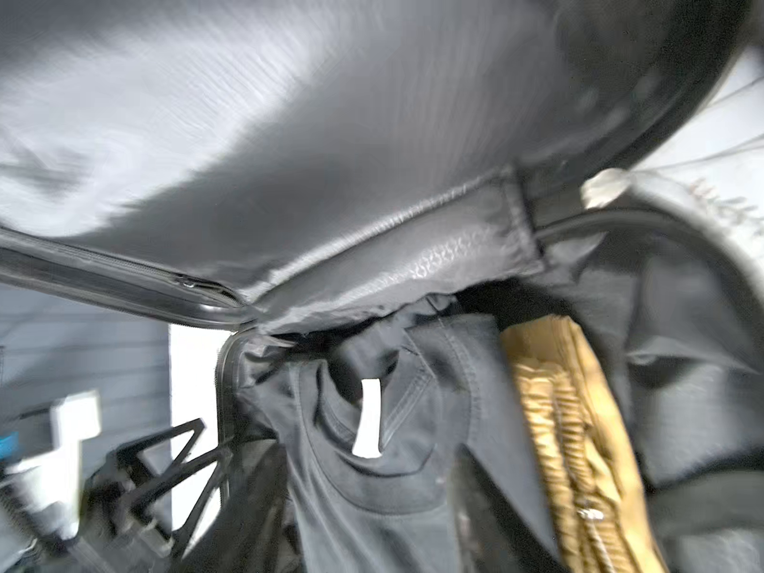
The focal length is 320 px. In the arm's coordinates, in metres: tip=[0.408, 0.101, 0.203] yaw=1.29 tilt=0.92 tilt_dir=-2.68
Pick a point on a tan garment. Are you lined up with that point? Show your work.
Tan garment: pixel (606, 542)
Going straight down, the gripper lands at: (490, 405)
Gap right in the image ≈ 0.041 m
Gap up in the image ≈ -0.060 m
Image right, in the arm's axes = (cos(yaw), sin(yaw)) = (cos(1.29), sin(1.29)) = (0.277, 0.961)
Image up, in the arm's axes = (-sin(yaw), cos(yaw)) = (-0.961, 0.277)
Move = gap right * image right + gap up * image up = 0.041 * (0.277, 0.961) + (-0.060) * (-0.961, 0.277) = (0.069, 0.023) m
New position = tip + move = (0.408, 0.101) + (0.069, 0.023) = (0.477, 0.124) m
Length of the move = sqrt(0.069^2 + 0.023^2) = 0.073 m
Lined up (within 0.02 m)? 0.073 >= 0.02, so no
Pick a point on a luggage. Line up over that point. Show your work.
Luggage: pixel (266, 170)
Going straight down, the gripper lands at: (490, 405)
Gap right in the image ≈ -0.073 m
Gap up in the image ≈ 0.113 m
Image right, in the arm's axes = (cos(yaw), sin(yaw)) = (cos(1.29), sin(1.29)) = (0.277, 0.961)
Image up, in the arm's axes = (-sin(yaw), cos(yaw)) = (-0.961, 0.277)
Move = gap right * image right + gap up * image up = -0.073 * (0.277, 0.961) + 0.113 * (-0.961, 0.277) = (-0.129, -0.039) m
New position = tip + move = (0.408, 0.101) + (-0.129, -0.039) = (0.279, 0.062) m
Length of the move = sqrt((-0.129)^2 + (-0.039)^2) = 0.135 m
Lined up before moving (within 0.02 m)? 0.135 >= 0.02, so no
